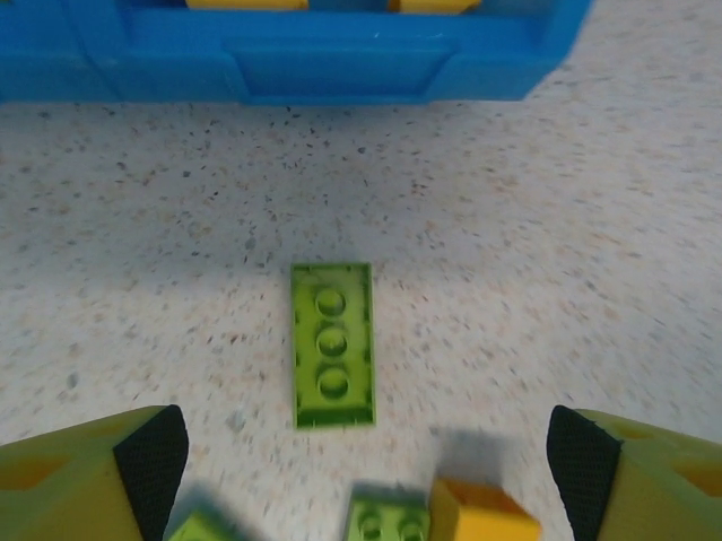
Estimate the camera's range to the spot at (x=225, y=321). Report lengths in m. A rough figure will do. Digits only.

0.18

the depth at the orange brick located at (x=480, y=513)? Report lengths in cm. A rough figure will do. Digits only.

16

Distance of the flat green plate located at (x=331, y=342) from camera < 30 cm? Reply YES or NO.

YES

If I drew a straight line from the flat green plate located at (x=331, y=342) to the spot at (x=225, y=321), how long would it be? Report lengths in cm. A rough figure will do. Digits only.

4

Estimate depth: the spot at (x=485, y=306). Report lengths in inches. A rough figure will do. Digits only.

8

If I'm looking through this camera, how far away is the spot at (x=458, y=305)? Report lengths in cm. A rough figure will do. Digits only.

19

